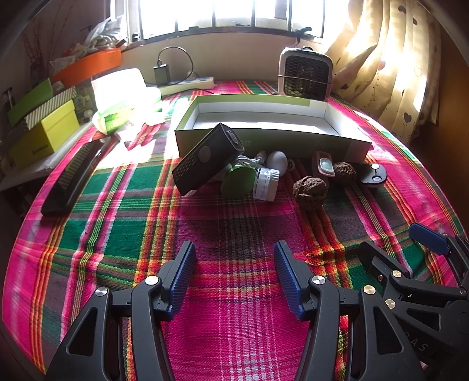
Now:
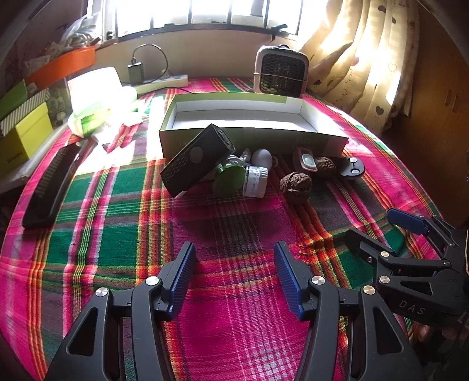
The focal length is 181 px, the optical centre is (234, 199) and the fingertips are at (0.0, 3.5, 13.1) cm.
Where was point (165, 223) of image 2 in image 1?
[172, 220]
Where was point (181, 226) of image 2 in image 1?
[187, 224]
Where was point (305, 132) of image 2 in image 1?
[325, 135]
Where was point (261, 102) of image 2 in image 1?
[284, 104]
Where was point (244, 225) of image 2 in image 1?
[251, 229]
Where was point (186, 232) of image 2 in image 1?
[191, 231]
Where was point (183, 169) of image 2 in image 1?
[192, 168]
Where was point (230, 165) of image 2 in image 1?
[239, 166]
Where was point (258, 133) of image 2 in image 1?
[275, 135]
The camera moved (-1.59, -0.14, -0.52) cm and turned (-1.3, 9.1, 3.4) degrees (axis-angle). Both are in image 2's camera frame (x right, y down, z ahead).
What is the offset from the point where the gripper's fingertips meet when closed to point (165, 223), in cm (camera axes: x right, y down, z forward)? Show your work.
Match in image 1: (172, 220)
Lens distortion: small
Without the rotation = (172, 220) rotated by (1.3, -9.1, -3.4) degrees = (139, 222)
Disparity in x = 139 − 165 = -26 px
Pixels from centre = 139 − 234 = -95 px
Depth = (focal length × move right − pixels from centre × move ahead) / disparity = (181 × (-1.59) − (-95) × (-0.52)) / (-26) = (-287.79 − 49.4) / (-26) = -337.19 / (-26) = 13.0 cm
Right of the camera ≈ -5.3 cm
Down from the camera ≈ 1.8 cm
From the fingertips = (right, down, depth) − fingertips = (-5.3, 1.8, 13.0) − (0.0, 3.5, 13.1) = (-5.3, -1.7, -0.1) cm
If I closed now, would that point be between the fingertips? no
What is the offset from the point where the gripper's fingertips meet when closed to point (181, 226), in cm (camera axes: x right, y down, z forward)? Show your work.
Match in image 1: (187, 224)
Lens distortion: small
Without the rotation = (187, 224) rotated by (1.3, -9.1, -3.4) degrees = (157, 225)
Disparity in x = 157 − 181 = -24 px
Pixels from centre = 157 − 234 = -77 px
Depth = (focal length × move right − pixels from centre × move ahead) / disparity = (181 × (-1.59) − (-77) × (-0.52)) / (-24) = (-287.79 − 40.04) / (-24) = -327.83 / (-24) = 13.7 cm
Right of the camera ≈ -4.2 cm
Down from the camera ≈ 2.1 cm
From the fingertips = (right, down, depth) − fingertips = (-4.2, 2.1, 13.7) − (0.0, 3.5, 13.1) = (-4.2, -1.4, 0.6) cm
If I closed now, would that point be between the fingertips? maybe
